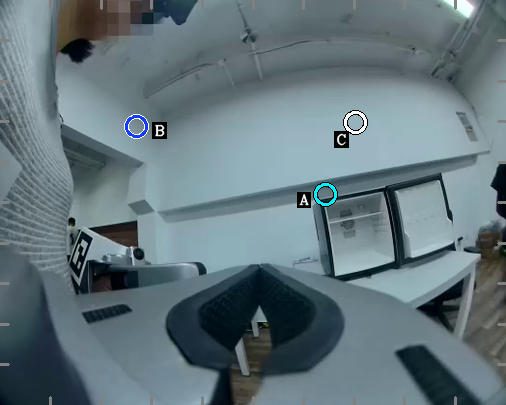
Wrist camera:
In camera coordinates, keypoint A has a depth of 137 centimeters.
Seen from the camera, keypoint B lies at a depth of 160 centimeters.
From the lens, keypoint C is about 126 centimeters away.
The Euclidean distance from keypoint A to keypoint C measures 89 centimeters.
